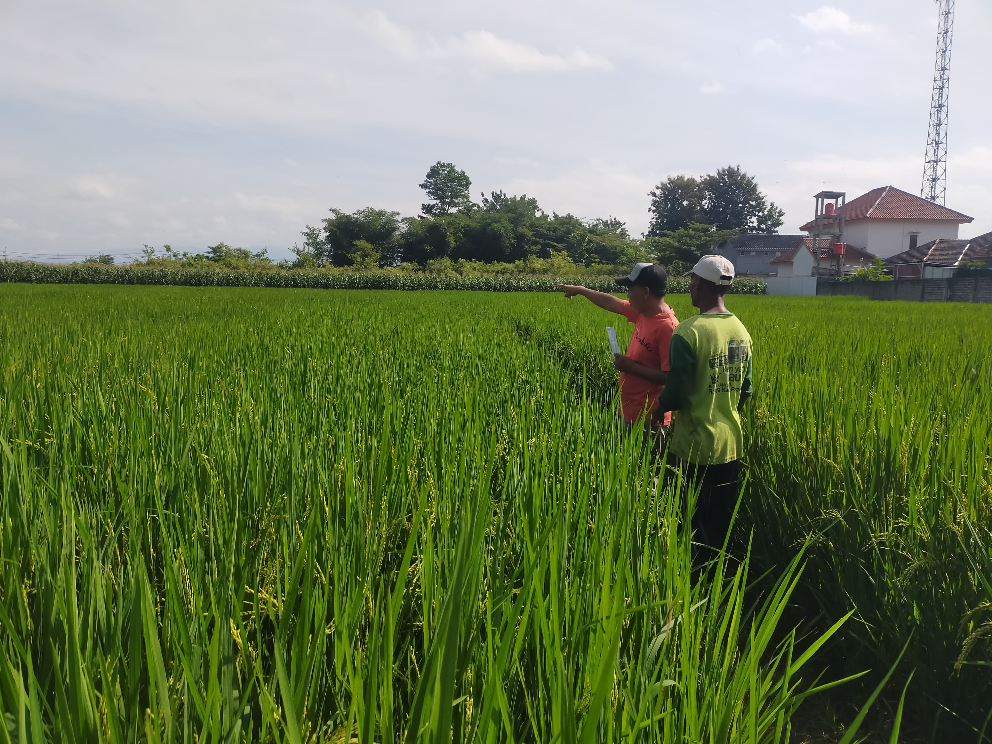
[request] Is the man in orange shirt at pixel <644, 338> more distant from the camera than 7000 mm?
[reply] no
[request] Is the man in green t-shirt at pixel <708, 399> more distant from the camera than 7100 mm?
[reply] no
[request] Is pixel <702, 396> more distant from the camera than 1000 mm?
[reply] yes
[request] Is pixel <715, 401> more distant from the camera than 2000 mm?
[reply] yes
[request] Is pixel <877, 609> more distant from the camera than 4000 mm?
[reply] no
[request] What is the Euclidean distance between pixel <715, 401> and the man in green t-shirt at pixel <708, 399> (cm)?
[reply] approx. 3.5 cm
